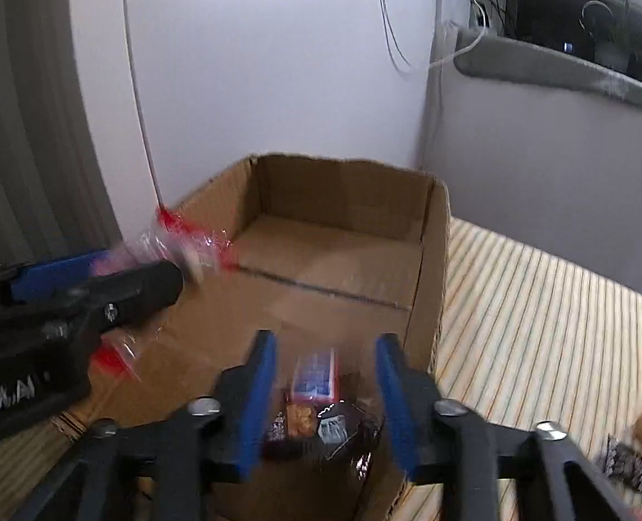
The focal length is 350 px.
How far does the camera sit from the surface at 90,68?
14.1 cm
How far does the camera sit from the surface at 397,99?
51.2 cm
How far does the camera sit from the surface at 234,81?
24.5 cm
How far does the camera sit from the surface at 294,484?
13.4 cm
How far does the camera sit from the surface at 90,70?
14.2 cm
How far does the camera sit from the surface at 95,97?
15.3 cm
